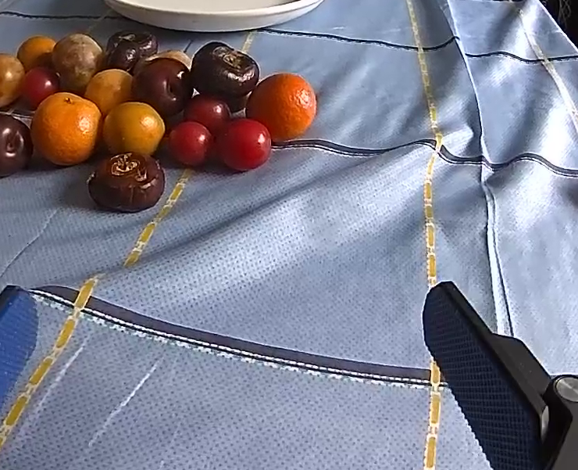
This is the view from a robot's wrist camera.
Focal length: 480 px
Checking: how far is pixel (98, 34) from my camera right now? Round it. 39cm
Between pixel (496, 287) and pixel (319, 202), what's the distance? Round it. 11cm
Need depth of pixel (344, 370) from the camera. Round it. 20cm
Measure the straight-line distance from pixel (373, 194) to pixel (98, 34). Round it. 30cm
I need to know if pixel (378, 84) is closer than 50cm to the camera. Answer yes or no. yes
